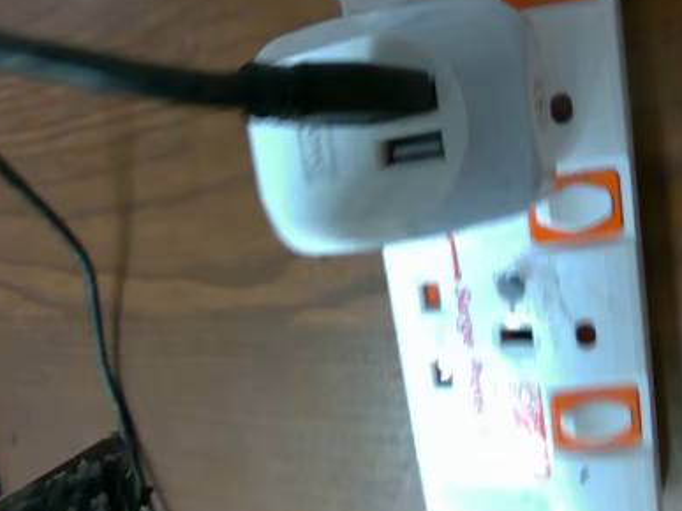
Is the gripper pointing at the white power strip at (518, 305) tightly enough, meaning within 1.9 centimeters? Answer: No
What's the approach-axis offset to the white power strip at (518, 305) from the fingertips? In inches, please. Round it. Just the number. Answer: 2
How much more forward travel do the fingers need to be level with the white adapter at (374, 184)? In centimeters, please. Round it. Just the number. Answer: 4
